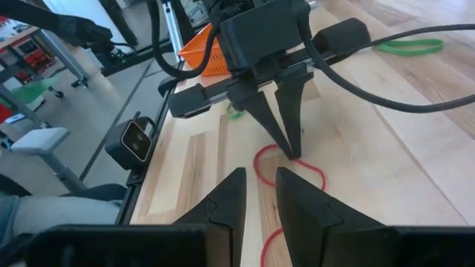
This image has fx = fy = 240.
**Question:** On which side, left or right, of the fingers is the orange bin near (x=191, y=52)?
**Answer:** left

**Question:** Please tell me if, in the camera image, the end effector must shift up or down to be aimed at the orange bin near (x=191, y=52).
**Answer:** up

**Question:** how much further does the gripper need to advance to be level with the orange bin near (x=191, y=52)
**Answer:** 33.0 cm

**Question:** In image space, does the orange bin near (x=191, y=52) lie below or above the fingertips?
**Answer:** above

